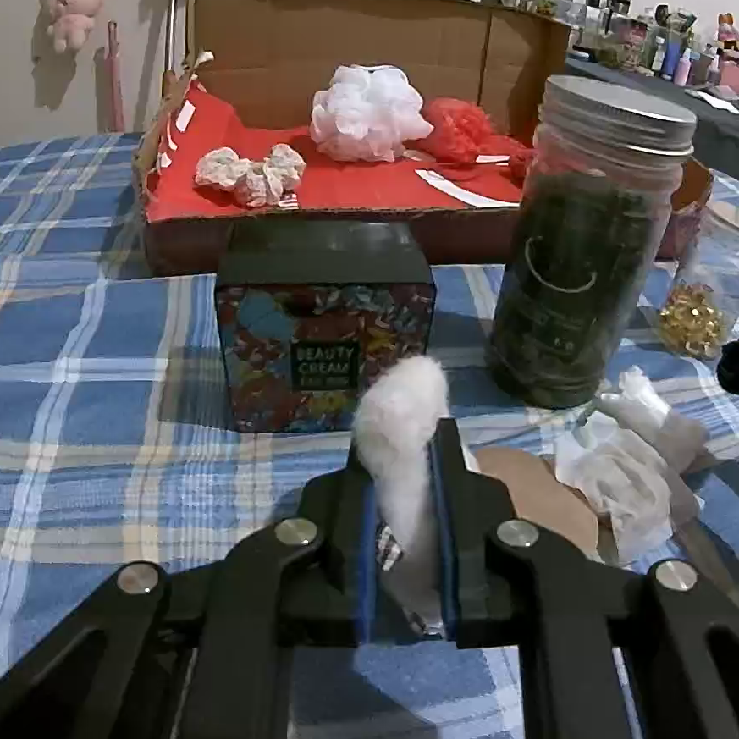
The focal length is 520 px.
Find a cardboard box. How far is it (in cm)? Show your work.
Location: (319, 305)
Edge pixels: (217, 325), (430, 325)
Apparent size = 430 − 217 = 213 px
Real size ≈ 6.7 cm
Depth = focal length × real size / apparent size = 520 × 6.7 / 213 = 16.4 cm
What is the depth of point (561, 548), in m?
0.075
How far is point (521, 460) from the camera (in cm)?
16.8
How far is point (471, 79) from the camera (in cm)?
48.4
